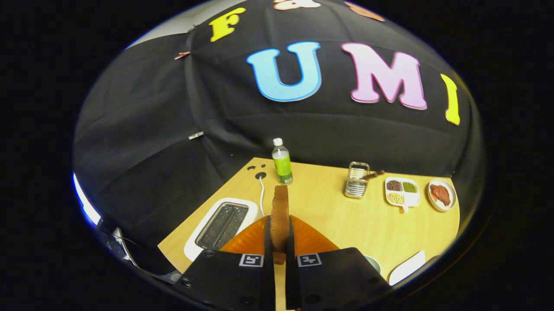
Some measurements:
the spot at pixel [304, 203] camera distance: 19.2 inches
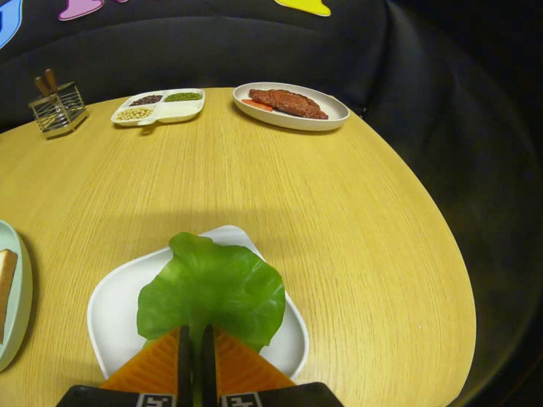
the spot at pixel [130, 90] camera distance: 19.7 inches
